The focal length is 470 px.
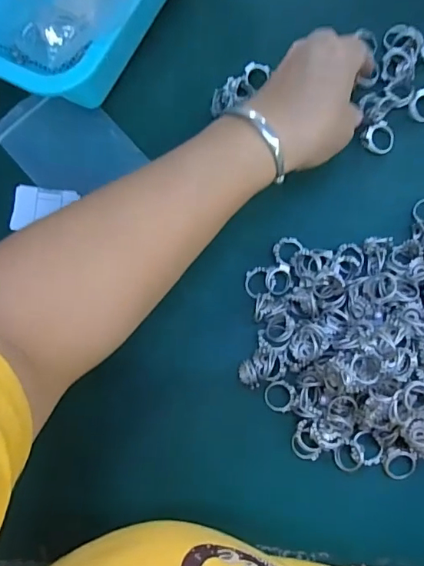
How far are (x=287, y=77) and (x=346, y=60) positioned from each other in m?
0.037

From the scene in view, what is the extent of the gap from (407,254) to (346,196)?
0.070 meters

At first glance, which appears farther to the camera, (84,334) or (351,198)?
(351,198)

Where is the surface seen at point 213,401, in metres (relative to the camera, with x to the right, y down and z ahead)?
(0.002, 0.086, 0.333)

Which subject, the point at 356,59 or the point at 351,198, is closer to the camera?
the point at 356,59

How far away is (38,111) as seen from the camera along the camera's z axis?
1.324ft

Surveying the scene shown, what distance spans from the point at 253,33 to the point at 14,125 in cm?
20.6

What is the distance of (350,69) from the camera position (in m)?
0.282

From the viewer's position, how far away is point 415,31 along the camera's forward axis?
352mm

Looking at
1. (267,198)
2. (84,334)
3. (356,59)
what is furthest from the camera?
(267,198)

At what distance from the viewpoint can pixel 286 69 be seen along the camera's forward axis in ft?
0.921

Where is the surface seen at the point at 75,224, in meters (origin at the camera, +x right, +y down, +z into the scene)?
(-0.068, -0.029, 0.247)

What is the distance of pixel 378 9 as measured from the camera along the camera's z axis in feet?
1.228

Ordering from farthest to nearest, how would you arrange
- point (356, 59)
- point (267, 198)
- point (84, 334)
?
point (267, 198) → point (356, 59) → point (84, 334)

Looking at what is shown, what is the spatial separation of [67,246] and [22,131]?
0.206 meters

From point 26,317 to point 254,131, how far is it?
0.155 meters

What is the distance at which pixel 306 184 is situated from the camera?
0.356m

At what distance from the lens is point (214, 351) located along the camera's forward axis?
0.336m

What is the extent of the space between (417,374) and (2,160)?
1.163ft

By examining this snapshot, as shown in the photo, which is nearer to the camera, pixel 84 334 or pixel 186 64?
pixel 84 334

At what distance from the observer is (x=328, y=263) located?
1.076ft

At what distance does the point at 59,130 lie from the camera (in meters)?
0.398

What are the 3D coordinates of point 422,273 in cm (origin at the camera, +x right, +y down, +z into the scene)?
(14.5, -0.6, 30.8)
